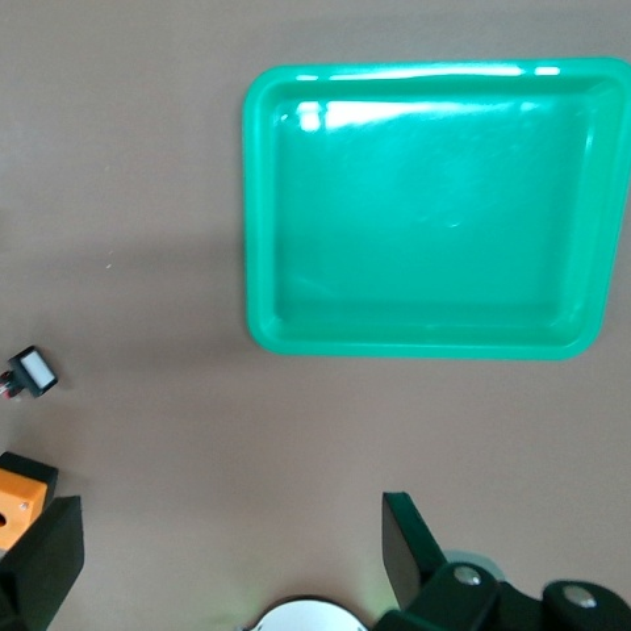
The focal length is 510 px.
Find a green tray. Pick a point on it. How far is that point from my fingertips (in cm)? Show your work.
Where the fingertips would meet: at (232, 502), depth ≈ 16.4 cm
Green tray: at (437, 204), depth ≈ 47.4 cm
Ahead = object depth - fingertip depth = 47.4 - 16.4 = 31.0 cm
Right of the fingertips ≈ 17.0 cm
Down from the fingertips ≈ -16.6 cm
Total distance = sqrt(ahead^2 + right^2 + down^2) = sqrt(31.0^2 + 17.0^2 + (-16.6)^2) = 39.1 cm
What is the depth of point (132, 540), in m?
0.63
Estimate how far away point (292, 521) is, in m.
0.59
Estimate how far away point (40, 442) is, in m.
0.60
